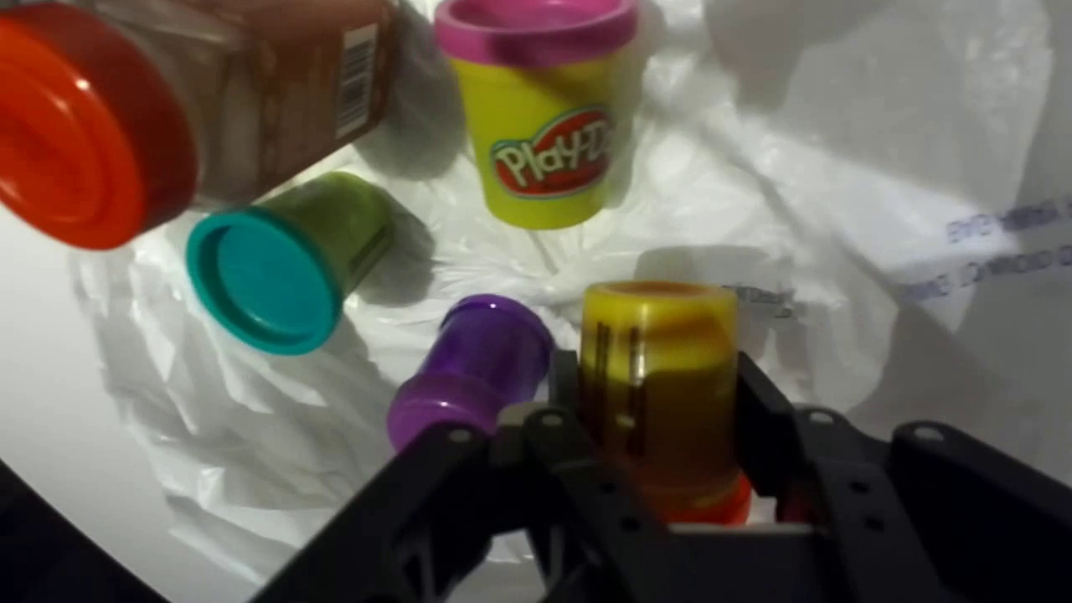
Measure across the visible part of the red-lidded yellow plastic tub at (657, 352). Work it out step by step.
True size ≈ 3.4 cm
Opposite edges: (585, 408), (734, 399)
Size in pixels = √((734 − 585)² + (408 − 399)²) = 149 px
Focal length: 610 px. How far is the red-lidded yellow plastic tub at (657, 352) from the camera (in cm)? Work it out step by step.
Distance = focal length × true size ÷ size in pixels = 610 × 3.4 ÷ 149 = 13.9 cm
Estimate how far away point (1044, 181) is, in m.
0.132
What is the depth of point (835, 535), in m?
0.086
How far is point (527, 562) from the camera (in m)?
0.199
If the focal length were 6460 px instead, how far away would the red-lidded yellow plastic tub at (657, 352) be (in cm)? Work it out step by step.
Distance = focal length × true size ÷ size in pixels = 6460 × 3.4 ÷ 149 = 147.4 cm
